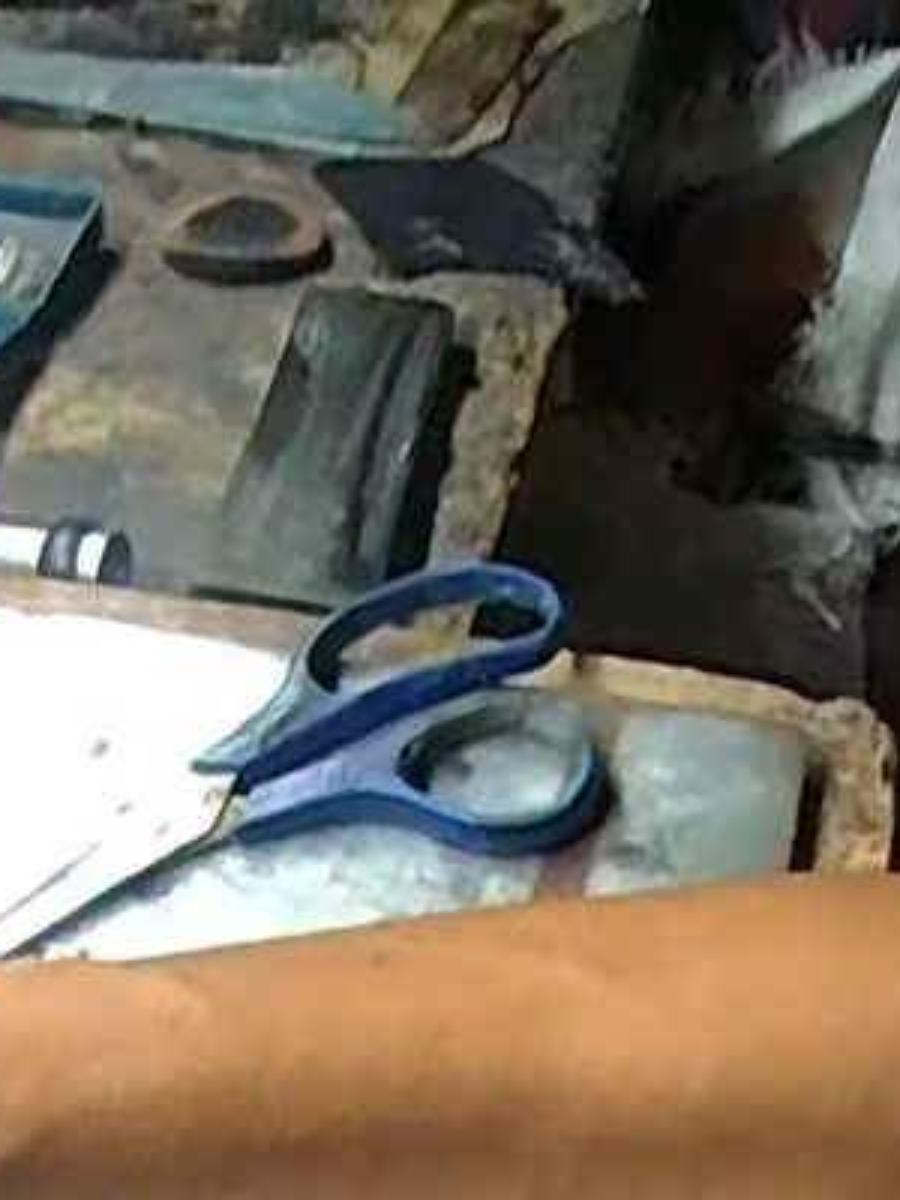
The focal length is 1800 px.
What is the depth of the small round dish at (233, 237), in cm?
63.0
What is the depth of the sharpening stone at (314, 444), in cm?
54.7
